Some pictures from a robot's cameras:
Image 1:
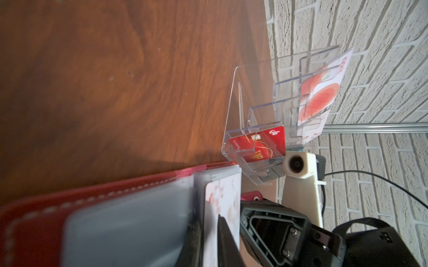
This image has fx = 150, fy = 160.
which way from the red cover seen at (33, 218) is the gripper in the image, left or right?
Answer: Right
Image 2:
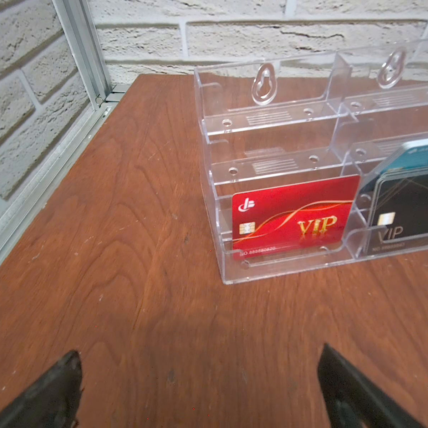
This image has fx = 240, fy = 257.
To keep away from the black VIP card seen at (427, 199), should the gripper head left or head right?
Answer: Left
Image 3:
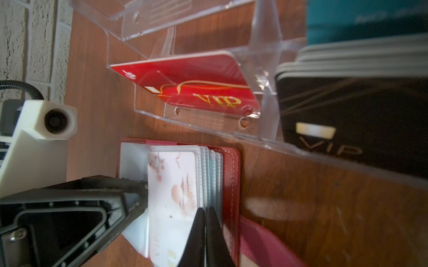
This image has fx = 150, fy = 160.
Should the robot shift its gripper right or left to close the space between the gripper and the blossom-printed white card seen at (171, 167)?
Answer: Left
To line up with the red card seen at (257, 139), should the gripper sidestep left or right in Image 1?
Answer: Right
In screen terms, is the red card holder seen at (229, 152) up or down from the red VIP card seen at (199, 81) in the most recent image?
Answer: Down
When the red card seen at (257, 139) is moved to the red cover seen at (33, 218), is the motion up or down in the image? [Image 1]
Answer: Down
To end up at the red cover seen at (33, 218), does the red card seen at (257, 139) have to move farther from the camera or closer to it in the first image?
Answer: Closer
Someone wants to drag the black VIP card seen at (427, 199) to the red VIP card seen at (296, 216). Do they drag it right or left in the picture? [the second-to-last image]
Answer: Left
